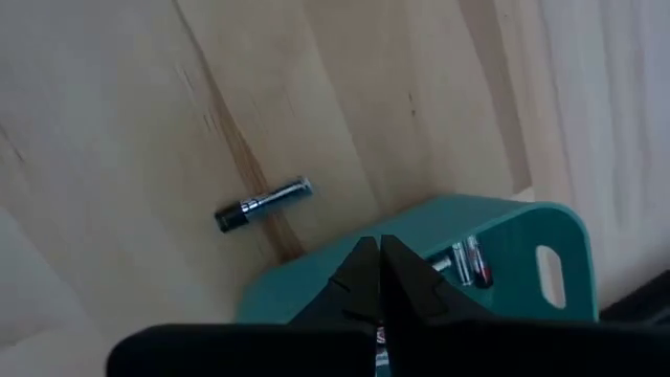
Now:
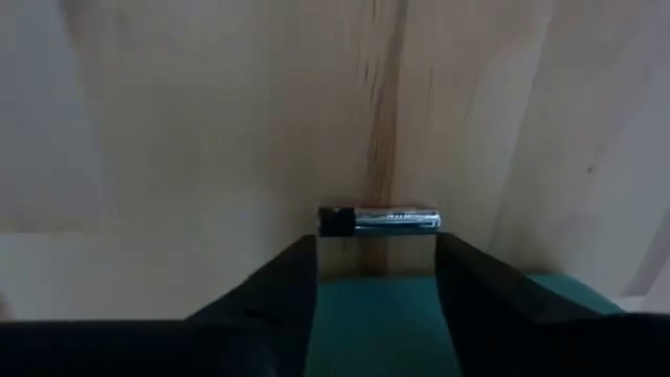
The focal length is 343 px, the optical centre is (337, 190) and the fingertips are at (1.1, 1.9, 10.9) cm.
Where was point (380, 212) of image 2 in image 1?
[261, 196]
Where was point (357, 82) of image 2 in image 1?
[202, 129]
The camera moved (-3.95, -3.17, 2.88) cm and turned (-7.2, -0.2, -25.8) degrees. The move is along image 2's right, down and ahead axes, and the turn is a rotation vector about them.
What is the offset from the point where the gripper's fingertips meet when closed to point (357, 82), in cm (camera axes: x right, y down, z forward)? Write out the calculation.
Same point in image 1: (202, 129)
Lens distortion: small
Without the rotation = (202, 129) rotated by (7.2, 0.2, 25.8) degrees = (249, 29)
Disparity in x = 249 - 357 = -108 px
Pixels from centre = 249 - 337 = -88 px
Depth = (focal length * move right - pixels from centre * move ahead) / disparity = (343 * (-3.95) - (-88) * 2.88) / (-108) = (-1354.85 - (-253.44)) / (-108) = -1101.41 / (-108) = 10.2 cm
Right of the camera = (x - centre x) * depth / focal length = (357 - 337) * 10.2 / 343 = 0.6 cm
Down from the camera = (y - centre y) * depth / focal length = (82 - 190) * 10.2 / 343 = -3.2 cm
From the fingertips = (right, down, depth) - fingertips = (0.6, -3.2, 10.2) - (1.1, 1.9, 10.9) = (-0.5, -5.1, -0.7) cm
Between the fingers? no
